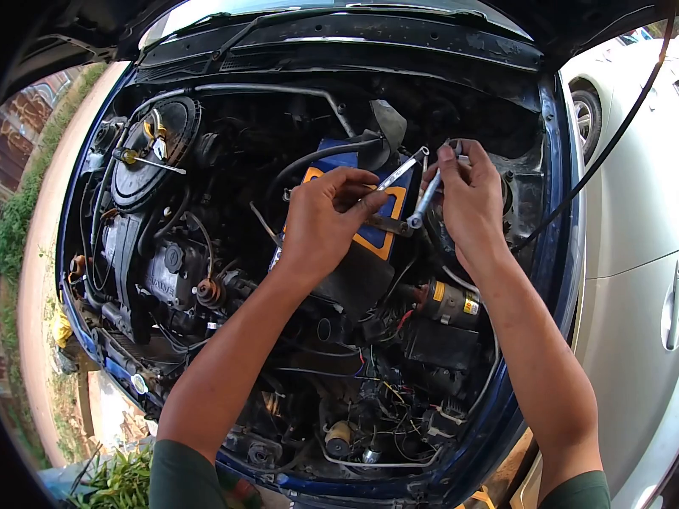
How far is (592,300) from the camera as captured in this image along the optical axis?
2.147 ft

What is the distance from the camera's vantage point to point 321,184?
0.852 feet

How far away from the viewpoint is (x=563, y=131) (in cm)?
31.1

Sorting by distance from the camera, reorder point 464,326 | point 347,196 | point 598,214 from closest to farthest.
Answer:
point 347,196
point 464,326
point 598,214

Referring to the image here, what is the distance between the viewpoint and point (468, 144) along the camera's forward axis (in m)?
0.250

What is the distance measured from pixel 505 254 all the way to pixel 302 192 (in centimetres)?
20.6

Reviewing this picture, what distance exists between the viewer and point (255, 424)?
40.8 cm

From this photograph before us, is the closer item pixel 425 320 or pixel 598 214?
pixel 425 320

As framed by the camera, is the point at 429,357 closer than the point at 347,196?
No

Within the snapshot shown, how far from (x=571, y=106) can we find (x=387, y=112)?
0.444 m

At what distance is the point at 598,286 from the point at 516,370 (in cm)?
93.8

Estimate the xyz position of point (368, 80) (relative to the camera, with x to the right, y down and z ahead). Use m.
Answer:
(0.044, -0.326, 0.408)

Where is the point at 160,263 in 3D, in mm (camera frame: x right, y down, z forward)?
(-397, 20, 474)

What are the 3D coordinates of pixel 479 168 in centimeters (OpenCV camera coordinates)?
(14.7, -9.2, 23.8)

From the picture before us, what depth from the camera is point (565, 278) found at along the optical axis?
0.925 feet

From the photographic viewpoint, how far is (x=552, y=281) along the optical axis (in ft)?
0.973

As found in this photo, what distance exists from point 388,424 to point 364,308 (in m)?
0.389

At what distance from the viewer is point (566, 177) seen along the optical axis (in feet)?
0.980

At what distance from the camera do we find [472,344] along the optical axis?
0.355 meters

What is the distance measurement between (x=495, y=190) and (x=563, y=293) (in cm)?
22.4

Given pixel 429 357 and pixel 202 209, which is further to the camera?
pixel 202 209

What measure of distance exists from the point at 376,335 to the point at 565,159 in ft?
1.460

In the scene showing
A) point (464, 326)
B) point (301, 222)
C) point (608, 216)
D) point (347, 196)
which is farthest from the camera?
point (608, 216)
